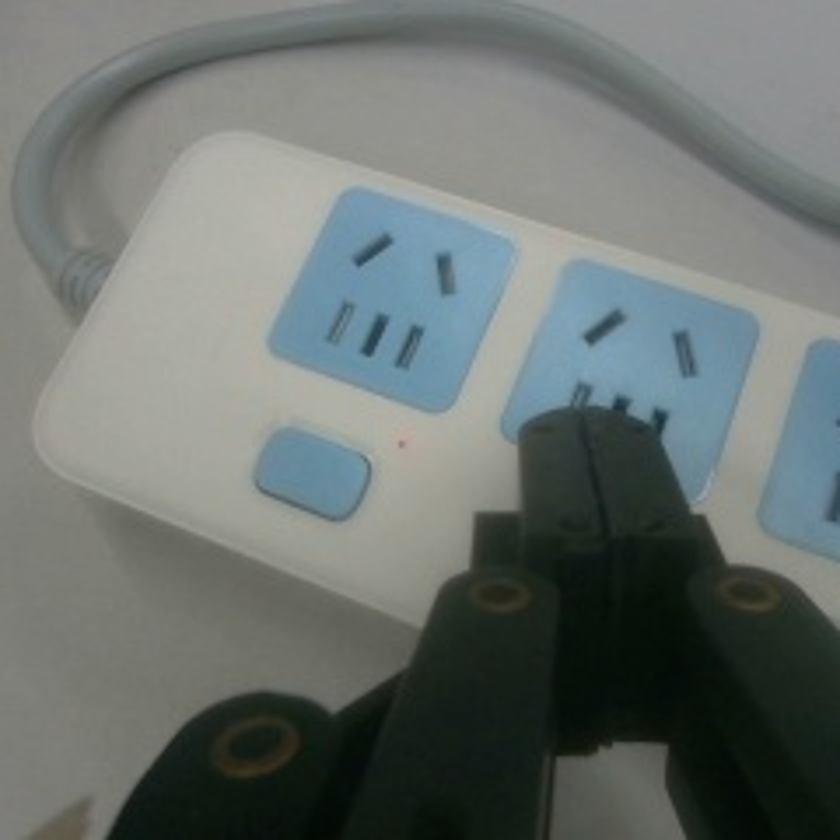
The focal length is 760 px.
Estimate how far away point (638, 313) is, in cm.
12.6
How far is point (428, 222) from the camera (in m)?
0.132
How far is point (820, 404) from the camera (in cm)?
12.0
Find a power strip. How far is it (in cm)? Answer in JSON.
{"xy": [341, 320], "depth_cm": 12.8}
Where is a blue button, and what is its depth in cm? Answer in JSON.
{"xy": [309, 467], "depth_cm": 12.1}
